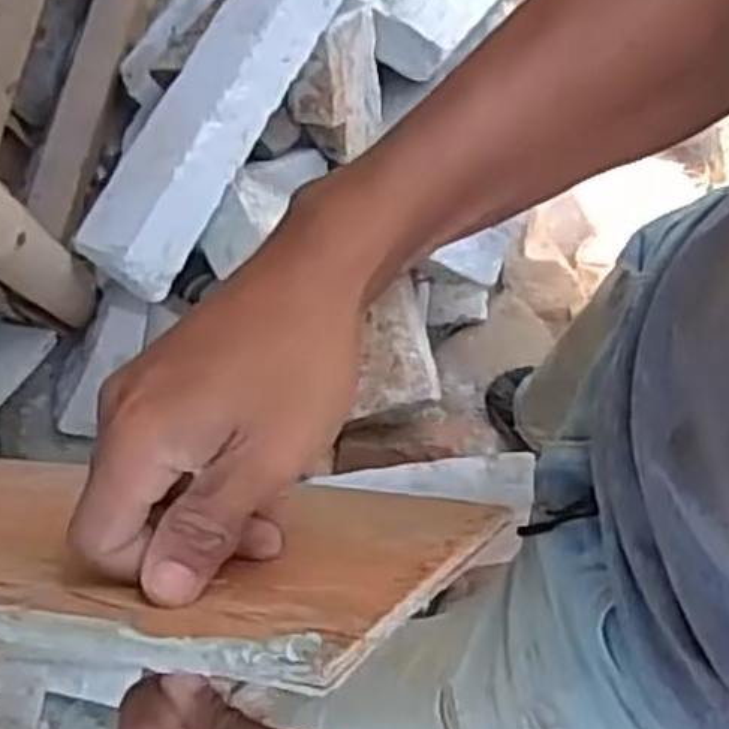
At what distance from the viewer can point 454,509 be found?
0.510 metres

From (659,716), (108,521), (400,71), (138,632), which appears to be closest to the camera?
(138,632)

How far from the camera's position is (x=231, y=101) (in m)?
1.106

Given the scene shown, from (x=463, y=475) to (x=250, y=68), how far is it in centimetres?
51.0

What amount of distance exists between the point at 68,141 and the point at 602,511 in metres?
1.003

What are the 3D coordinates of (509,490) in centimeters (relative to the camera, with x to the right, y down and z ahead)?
(15.8, 13.6, 109.9)

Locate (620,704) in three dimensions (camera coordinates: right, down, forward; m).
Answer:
(0.134, 0.178, 0.535)

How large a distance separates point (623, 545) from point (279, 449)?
0.236m

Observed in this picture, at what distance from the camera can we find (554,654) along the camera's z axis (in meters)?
0.572

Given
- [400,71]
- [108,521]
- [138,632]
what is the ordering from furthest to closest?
[400,71] > [108,521] > [138,632]

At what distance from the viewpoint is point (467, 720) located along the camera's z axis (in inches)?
24.37

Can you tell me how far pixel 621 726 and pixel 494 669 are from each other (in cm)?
9.6

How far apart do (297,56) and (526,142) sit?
85.0 cm

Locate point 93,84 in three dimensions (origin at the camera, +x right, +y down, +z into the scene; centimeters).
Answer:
(-36.8, -38.0, 135.6)

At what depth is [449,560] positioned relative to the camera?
41.4 centimetres

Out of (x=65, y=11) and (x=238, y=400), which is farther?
(x=65, y=11)

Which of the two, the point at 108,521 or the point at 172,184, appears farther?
the point at 172,184

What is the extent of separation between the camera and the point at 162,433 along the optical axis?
0.332m

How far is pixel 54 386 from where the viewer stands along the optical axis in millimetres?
1285

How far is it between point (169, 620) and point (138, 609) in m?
0.015

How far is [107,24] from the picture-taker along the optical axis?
1.388 metres

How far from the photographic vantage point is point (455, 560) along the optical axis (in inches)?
16.53
